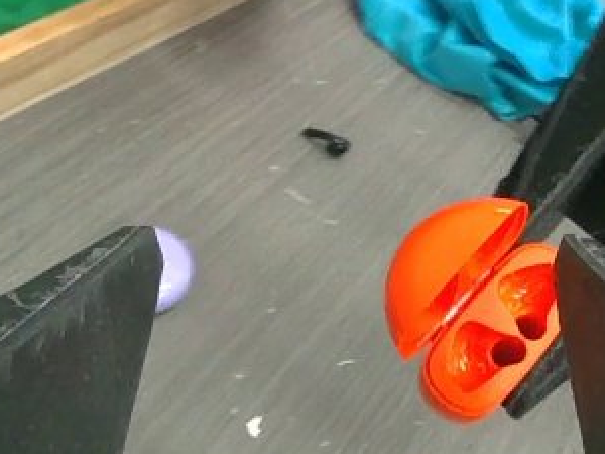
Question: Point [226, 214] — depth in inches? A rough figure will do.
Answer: Approx. 19 inches.

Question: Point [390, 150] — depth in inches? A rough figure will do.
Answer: Approx. 22 inches.

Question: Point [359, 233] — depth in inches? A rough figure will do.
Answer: Approx. 20 inches.

